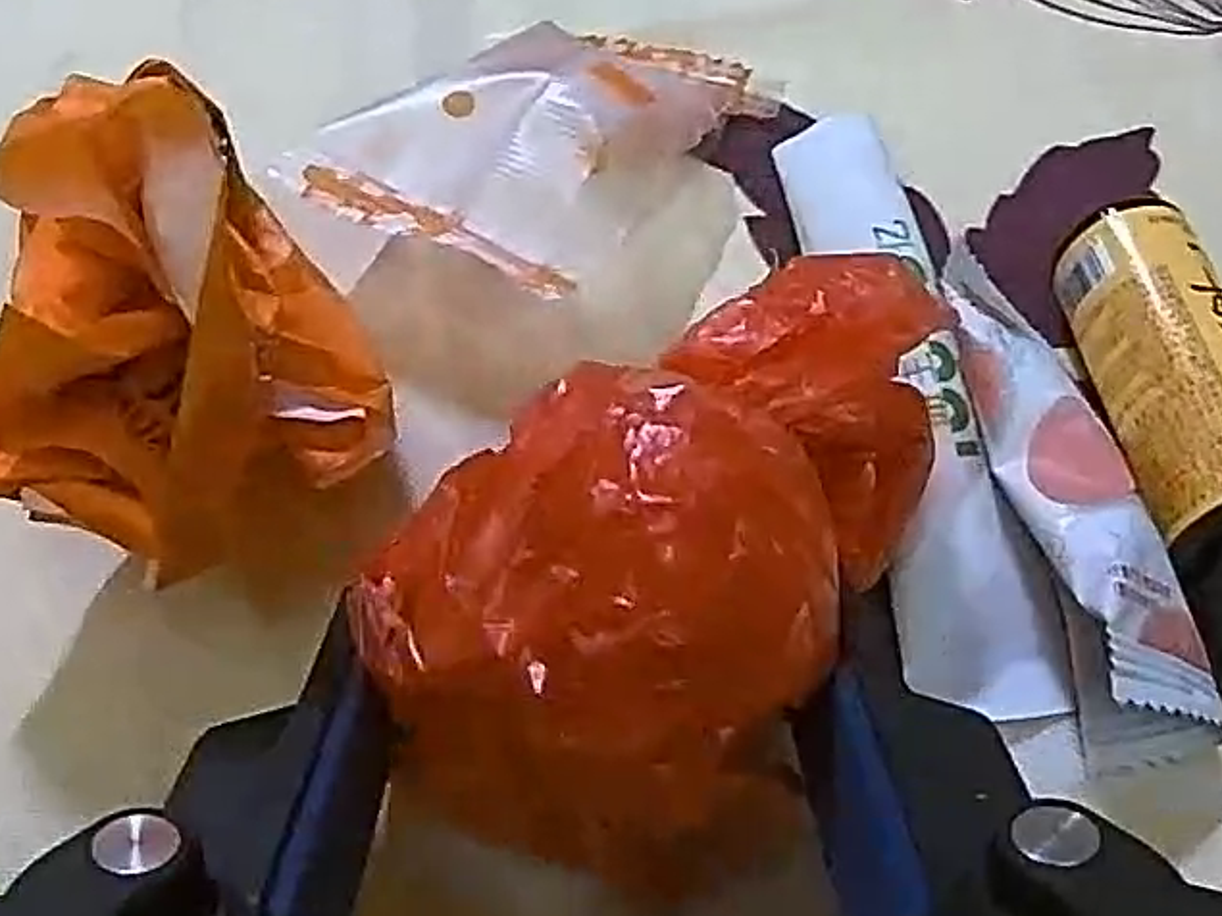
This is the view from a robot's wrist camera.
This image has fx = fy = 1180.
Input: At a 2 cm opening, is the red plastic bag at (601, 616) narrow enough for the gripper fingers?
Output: nope
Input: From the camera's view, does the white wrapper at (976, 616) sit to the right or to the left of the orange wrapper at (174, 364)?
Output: right
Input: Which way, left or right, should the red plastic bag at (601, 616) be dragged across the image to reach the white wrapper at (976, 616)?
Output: right
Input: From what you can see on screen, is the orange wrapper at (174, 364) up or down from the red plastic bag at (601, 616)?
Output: up
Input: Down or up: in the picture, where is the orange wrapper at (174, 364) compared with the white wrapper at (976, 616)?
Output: up
